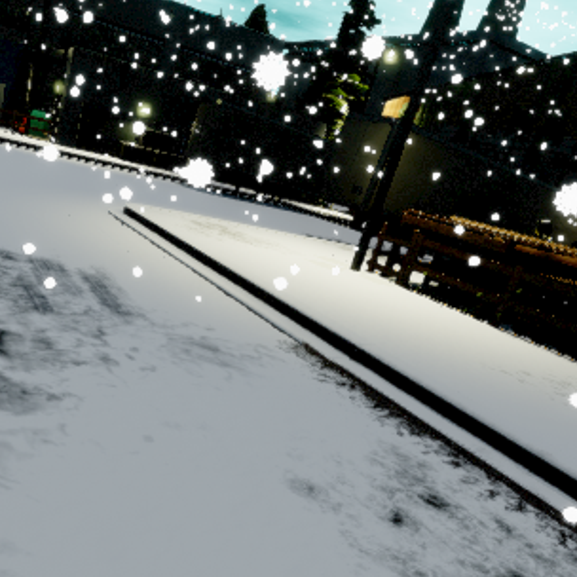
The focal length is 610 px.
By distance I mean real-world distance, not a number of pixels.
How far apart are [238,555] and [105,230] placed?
10437mm

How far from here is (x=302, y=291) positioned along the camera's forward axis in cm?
1075

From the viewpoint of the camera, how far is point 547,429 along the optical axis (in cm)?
686

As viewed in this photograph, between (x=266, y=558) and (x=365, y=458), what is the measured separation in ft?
6.65

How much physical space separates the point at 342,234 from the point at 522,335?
634 inches

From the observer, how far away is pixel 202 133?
1239 inches

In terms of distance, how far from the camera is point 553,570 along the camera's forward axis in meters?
4.44

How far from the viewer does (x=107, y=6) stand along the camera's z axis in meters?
40.7

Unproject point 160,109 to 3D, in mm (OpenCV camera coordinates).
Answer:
(-7675, -10232, 36382)

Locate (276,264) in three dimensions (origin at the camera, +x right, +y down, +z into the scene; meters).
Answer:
(-0.34, -0.43, 12.80)

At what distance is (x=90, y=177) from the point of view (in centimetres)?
2320

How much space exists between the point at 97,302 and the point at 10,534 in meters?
4.84

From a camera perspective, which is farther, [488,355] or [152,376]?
[488,355]

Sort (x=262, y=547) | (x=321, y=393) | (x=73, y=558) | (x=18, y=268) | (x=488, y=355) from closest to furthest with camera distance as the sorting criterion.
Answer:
(x=73, y=558) → (x=262, y=547) → (x=321, y=393) → (x=18, y=268) → (x=488, y=355)

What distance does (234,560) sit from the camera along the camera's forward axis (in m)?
3.28

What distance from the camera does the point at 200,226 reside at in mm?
15473

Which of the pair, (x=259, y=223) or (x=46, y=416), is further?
(x=259, y=223)

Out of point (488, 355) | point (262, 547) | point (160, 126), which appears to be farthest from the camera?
point (160, 126)

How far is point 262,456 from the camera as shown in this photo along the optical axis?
4.69 m

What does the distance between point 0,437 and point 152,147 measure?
110 ft

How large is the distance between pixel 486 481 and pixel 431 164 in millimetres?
17588

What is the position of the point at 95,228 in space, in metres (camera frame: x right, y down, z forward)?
(-4.10, -1.26, 12.63)

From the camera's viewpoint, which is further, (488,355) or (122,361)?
(488,355)
